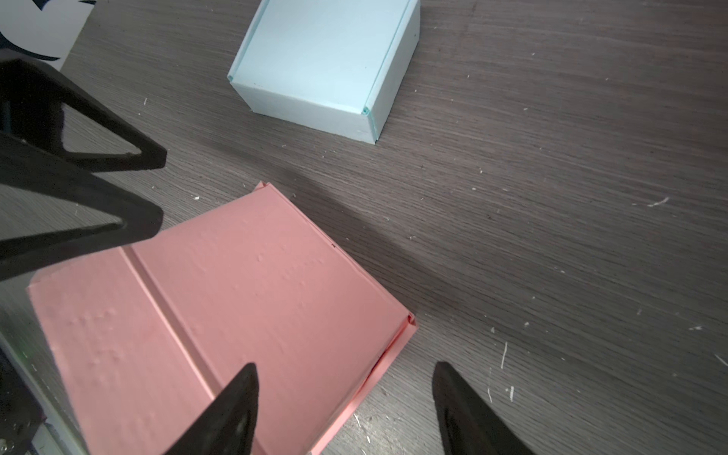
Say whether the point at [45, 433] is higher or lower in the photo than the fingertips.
lower
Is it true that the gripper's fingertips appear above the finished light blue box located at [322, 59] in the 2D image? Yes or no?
no
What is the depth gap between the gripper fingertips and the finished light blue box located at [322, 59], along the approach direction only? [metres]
0.193 m
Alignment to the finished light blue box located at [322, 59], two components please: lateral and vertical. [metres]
left: 0.018 m, up: 0.112 m
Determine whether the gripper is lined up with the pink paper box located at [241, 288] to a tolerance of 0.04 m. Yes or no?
no
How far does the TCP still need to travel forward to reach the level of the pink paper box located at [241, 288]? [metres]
0.053 m
